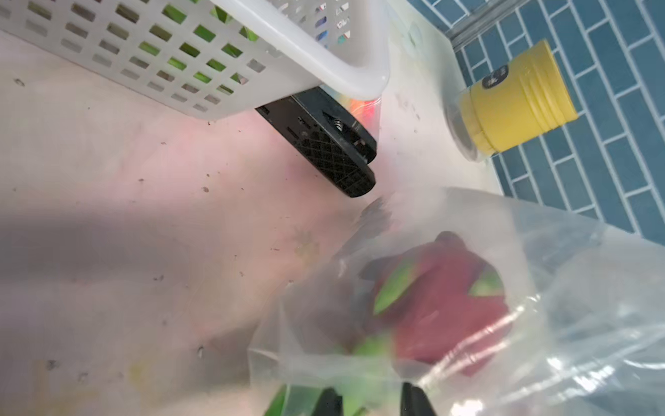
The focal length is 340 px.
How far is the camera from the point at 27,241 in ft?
0.461

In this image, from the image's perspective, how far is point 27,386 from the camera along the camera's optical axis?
12.9cm

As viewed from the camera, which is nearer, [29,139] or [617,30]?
[29,139]

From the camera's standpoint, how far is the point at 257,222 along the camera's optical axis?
0.210m

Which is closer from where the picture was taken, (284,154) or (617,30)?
(284,154)

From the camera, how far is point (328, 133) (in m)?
0.236

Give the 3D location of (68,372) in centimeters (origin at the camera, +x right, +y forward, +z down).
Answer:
(-9.5, 13.6, 5.5)

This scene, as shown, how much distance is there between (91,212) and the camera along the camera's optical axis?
0.157 metres

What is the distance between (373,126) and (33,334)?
26.6cm

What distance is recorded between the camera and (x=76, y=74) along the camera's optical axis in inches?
6.67

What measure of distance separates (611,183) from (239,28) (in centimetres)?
63.9

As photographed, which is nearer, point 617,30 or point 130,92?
point 130,92

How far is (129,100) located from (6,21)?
48mm

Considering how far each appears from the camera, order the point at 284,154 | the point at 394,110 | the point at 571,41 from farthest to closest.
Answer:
the point at 571,41 > the point at 394,110 > the point at 284,154

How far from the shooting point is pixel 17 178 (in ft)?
0.474

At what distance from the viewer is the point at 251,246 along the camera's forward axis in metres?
0.203

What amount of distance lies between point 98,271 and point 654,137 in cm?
69.7

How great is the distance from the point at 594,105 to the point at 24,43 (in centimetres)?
69.9

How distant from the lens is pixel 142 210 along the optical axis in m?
0.170

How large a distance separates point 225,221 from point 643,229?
0.631m

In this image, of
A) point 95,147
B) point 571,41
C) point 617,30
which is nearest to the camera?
point 95,147

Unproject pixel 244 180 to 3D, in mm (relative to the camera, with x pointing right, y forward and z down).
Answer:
(-52, 214, -16)

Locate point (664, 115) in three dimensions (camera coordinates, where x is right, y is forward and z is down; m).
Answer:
(0.518, 0.465, -0.135)
